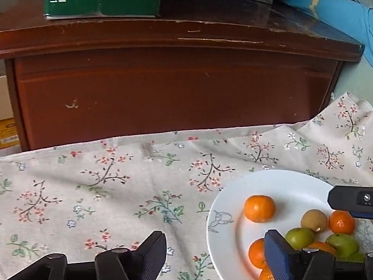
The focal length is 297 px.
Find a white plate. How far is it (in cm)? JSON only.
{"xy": [290, 183], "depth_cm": 35.3}
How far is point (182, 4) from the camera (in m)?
0.34
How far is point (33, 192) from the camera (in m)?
0.28
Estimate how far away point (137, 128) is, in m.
0.35
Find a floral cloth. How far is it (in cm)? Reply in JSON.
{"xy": [97, 193], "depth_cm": 29.0}
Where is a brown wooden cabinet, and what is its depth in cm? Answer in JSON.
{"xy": [176, 78], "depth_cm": 32.6}
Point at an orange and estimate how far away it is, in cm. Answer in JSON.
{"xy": [259, 208], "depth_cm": 29.8}
